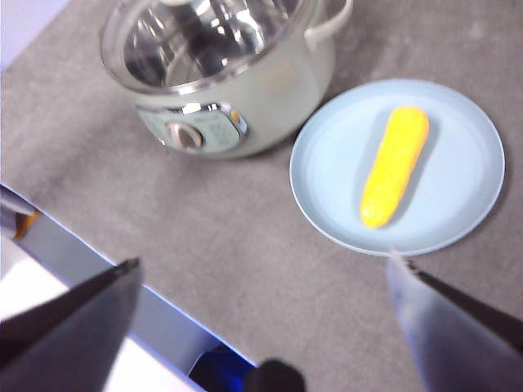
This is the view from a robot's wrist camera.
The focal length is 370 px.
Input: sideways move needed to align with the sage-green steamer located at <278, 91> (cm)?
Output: 1 cm right
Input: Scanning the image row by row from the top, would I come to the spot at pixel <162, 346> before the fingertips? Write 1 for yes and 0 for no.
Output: 0
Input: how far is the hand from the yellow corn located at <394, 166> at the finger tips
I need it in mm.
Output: About 249 mm
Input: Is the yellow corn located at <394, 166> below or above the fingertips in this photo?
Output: Above
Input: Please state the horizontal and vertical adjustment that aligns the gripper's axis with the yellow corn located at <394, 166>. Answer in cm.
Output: 12 cm right / 3 cm down
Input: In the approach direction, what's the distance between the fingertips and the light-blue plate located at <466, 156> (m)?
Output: About 0.24 m
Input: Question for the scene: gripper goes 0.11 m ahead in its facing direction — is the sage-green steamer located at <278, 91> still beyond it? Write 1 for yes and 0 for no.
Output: 1
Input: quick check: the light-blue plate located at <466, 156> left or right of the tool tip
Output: Right
